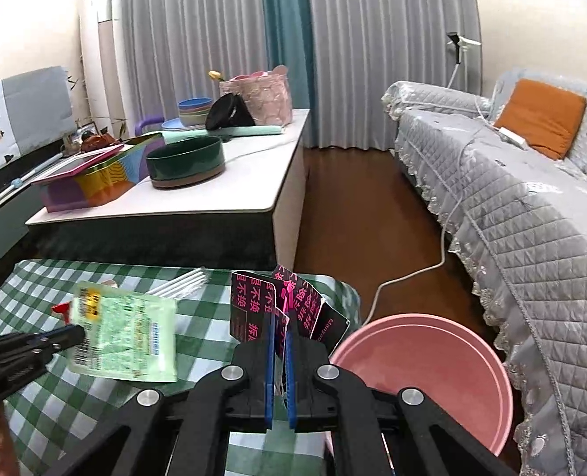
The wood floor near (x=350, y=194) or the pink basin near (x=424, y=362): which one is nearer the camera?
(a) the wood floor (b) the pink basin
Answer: b
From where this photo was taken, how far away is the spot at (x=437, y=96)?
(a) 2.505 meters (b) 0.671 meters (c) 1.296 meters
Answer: c
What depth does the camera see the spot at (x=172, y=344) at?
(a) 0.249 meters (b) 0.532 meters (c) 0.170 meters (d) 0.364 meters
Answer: a
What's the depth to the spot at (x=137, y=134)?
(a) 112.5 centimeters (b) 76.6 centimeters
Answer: b
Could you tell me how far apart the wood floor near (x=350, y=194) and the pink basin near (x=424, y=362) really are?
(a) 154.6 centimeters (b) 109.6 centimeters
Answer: b
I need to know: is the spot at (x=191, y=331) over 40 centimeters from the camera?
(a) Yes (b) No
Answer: b
